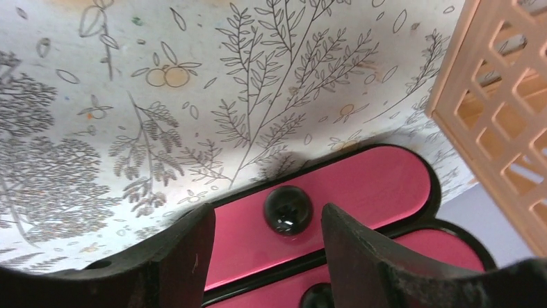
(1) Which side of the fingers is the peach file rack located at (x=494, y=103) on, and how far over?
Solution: right: 10.5 centimeters
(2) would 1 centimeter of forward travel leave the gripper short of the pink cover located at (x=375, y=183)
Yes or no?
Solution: yes
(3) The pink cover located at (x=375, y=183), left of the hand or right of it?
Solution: right
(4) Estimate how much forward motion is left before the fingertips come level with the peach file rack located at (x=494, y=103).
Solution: approximately 3.0 centimeters
